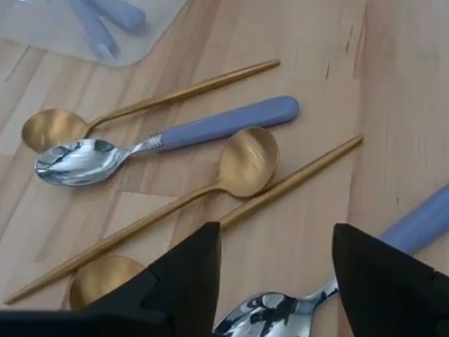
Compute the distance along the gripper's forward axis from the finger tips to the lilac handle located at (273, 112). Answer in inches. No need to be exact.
5
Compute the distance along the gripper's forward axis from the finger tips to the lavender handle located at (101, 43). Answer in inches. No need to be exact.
8
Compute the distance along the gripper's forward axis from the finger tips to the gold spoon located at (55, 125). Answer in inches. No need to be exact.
6
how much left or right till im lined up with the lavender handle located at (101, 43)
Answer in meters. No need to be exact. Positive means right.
-0.12
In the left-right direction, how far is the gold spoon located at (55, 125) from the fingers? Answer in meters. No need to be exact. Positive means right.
-0.14
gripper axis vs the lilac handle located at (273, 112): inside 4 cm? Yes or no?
Yes.
